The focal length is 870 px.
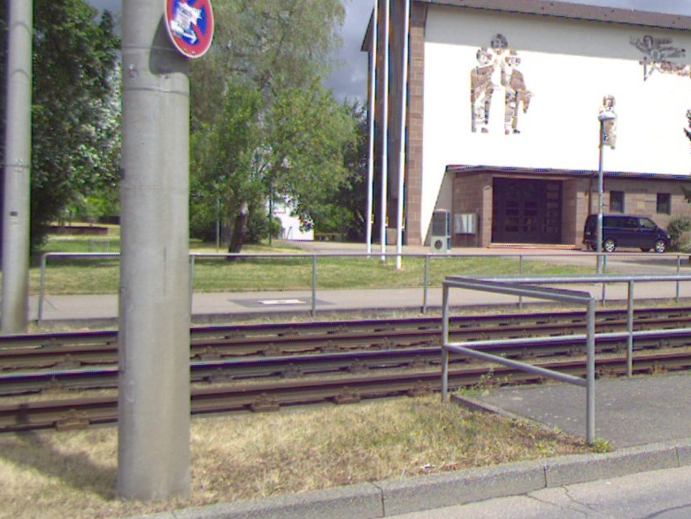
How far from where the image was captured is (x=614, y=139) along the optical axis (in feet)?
179

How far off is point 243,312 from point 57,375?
535cm

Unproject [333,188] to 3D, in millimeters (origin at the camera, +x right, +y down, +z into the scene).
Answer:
(-613, -4411, 56996)

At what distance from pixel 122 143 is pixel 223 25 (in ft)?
30.3

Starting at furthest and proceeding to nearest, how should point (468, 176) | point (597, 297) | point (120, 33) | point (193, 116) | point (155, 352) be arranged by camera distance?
point (468, 176) > point (120, 33) > point (193, 116) > point (597, 297) > point (155, 352)

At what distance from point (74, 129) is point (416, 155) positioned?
110 feet

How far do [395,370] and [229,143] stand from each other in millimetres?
15539

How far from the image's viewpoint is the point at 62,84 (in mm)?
20149

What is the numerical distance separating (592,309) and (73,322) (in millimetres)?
8185

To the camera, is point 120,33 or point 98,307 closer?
point 98,307

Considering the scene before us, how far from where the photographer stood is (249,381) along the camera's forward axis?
7771 mm

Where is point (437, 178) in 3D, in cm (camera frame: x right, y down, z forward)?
(567, -474, 5281)

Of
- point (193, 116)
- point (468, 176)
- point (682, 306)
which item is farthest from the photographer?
point (468, 176)

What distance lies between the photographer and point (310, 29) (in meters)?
31.6

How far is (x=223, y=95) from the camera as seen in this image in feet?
71.9

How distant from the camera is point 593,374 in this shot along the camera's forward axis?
8.54 m

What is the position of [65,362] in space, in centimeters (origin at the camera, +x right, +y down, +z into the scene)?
(-290, 104, 987)

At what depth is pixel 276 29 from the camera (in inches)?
1219

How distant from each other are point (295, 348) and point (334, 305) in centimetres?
359

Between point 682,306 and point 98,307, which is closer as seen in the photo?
point 98,307

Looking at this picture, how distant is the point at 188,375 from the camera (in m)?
9.16

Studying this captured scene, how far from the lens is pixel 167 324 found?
39.7 feet

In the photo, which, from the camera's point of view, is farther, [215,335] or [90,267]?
[90,267]
